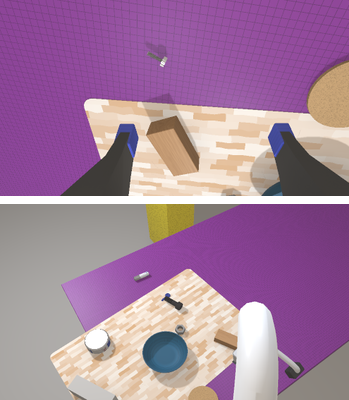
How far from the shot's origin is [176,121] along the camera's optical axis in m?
0.262

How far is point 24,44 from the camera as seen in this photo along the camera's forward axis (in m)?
0.245

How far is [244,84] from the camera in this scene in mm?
226

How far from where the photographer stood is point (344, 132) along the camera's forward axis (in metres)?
0.240

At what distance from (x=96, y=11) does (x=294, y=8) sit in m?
0.200

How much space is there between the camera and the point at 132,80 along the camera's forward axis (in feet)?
0.816

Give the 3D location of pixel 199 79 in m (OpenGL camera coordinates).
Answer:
(0.031, 0.022, -0.233)

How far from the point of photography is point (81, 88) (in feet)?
0.881

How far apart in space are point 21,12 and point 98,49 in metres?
0.087

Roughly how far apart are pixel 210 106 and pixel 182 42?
0.091 metres

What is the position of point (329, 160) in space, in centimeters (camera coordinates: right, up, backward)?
(22.7, -9.2, -27.0)

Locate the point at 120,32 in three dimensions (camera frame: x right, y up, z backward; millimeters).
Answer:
(-59, 72, -216)

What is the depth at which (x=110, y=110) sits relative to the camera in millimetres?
281

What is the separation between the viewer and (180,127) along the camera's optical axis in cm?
26.8

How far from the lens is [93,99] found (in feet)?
0.901
